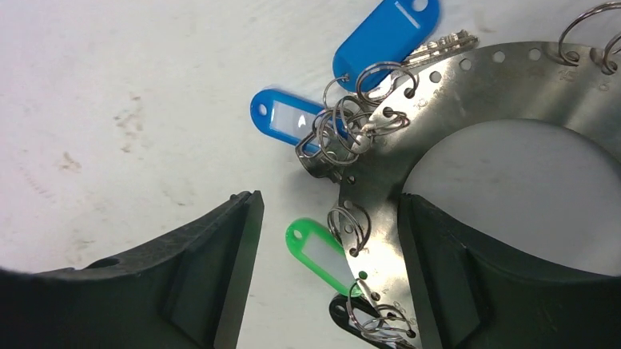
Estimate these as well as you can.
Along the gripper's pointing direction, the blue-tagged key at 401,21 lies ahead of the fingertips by 0.039 meters.
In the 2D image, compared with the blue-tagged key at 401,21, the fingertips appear lower.
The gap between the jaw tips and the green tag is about 0.033 meters.
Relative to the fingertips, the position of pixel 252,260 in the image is lower.
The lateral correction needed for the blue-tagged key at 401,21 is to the right.
